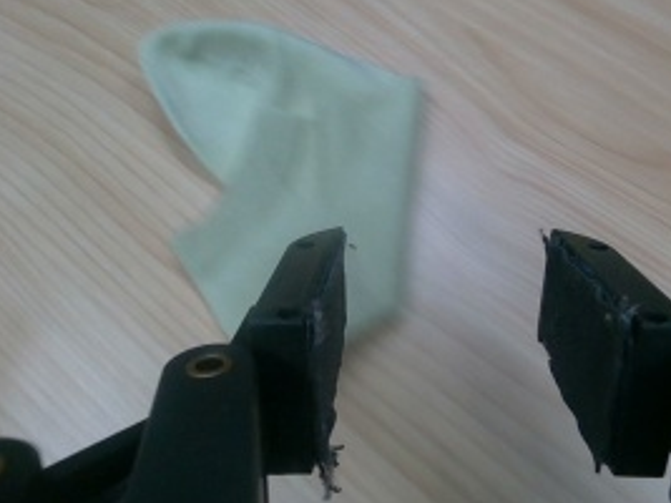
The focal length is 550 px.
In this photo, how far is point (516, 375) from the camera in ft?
0.55

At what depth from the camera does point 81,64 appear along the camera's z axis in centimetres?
23.4

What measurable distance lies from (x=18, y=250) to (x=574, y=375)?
0.625 feet

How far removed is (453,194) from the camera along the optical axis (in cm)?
19.5

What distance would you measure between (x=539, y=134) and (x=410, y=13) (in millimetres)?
79

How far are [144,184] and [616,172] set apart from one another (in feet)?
0.57

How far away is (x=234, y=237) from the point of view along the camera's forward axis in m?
0.20

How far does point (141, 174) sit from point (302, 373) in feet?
0.52

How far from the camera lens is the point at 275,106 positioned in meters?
0.21

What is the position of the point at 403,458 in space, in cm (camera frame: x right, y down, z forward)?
(2.1, 6.2, 16.3)

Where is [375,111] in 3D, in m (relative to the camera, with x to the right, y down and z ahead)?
(0.016, -0.054, 0.211)

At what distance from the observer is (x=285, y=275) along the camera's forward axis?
0.09 meters

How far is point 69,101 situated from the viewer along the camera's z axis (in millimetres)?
226

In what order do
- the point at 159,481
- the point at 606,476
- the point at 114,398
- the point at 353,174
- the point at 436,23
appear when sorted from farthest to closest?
the point at 436,23, the point at 353,174, the point at 114,398, the point at 606,476, the point at 159,481

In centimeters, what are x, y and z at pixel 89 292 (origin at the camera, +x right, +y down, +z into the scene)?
(-8.2, 1.4, 19.3)

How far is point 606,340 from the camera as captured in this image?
0.07 m

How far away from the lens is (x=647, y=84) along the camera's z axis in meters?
0.21

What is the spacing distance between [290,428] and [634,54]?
21.6 cm

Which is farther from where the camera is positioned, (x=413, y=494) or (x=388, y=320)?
(x=388, y=320)

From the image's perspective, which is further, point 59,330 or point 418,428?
point 59,330

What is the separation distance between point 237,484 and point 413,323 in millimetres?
130

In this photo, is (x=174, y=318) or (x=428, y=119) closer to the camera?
(x=174, y=318)

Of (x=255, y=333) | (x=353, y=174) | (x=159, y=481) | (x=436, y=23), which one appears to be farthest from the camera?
(x=436, y=23)
